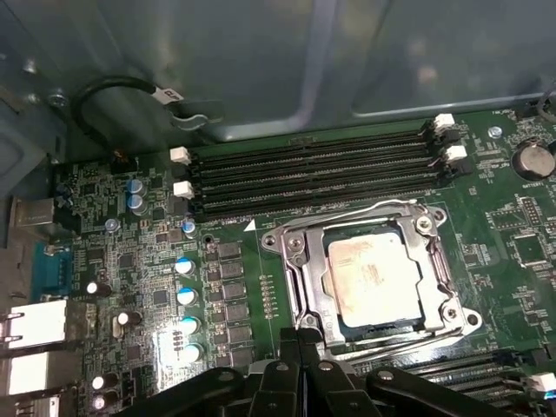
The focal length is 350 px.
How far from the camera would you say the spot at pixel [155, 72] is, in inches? 5.9 in
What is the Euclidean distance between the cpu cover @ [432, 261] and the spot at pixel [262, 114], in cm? 11.9 cm
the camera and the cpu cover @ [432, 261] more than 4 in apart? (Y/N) Y
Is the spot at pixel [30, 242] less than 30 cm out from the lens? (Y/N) Y
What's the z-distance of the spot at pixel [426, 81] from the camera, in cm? 18.1 cm
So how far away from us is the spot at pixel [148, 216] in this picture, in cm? 18.6 cm
